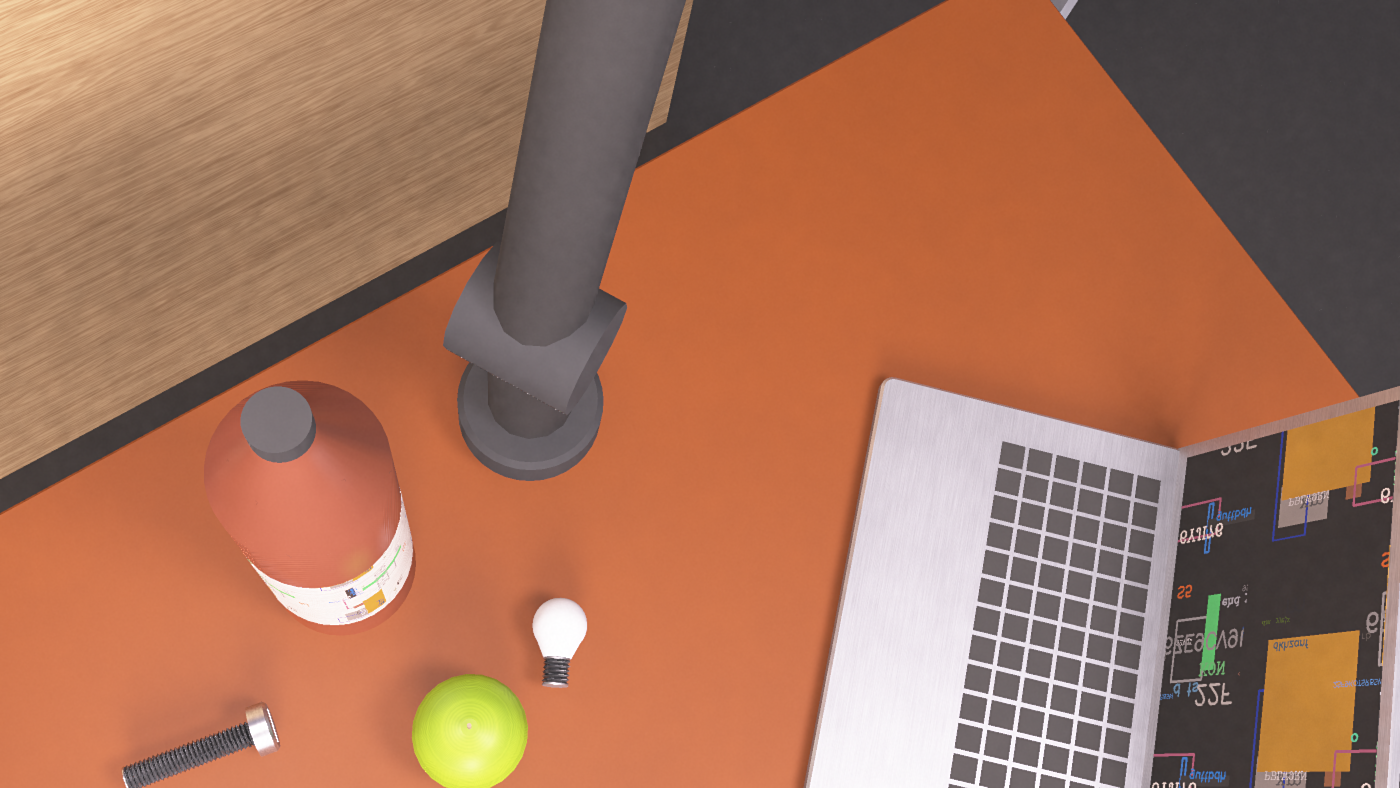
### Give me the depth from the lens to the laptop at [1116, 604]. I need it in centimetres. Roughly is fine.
99 cm

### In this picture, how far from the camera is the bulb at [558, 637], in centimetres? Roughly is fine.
92 cm

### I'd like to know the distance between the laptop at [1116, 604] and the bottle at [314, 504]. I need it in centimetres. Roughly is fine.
54 cm

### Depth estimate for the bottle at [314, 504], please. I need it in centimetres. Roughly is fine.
69 cm

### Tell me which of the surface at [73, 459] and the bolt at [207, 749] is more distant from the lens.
The surface at [73, 459]

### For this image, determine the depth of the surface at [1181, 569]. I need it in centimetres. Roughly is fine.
99 cm

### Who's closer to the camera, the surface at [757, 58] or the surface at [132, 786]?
The surface at [132, 786]

